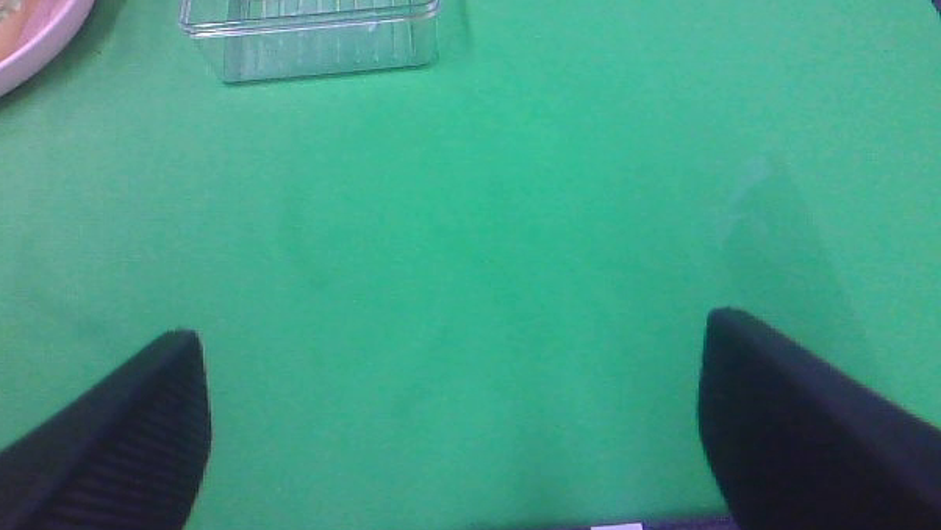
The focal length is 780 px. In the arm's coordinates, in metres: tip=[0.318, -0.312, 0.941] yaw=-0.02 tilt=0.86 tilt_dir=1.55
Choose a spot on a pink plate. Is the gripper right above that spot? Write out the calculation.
Pink plate: at (63, 8)
Going straight down, the gripper lands at: (429, 511)
Error right in the picture ≈ -0.202 m
Error up in the picture ≈ 0.258 m
Picture right, in the arm's axes = (cos(yaw), sin(yaw)) = (cos(-0.02), sin(-0.02)) = (1.000, -0.020)
Picture up, in the arm's axes = (-sin(yaw), cos(yaw)) = (0.020, 1.000)
Move = error right × picture right + error up × picture up = -0.202 × (1.000, -0.020) + 0.258 × (0.020, 1.000) = (-0.197, 0.262) m
New position = tip + move = (0.318, -0.312) + (-0.197, 0.262) = (0.121, -0.050) m
Distance to move = √((-0.197)² + 0.262²) = 0.328 m
Lined up (within 0.02 m)? 0.328 ≥ 0.02, so no
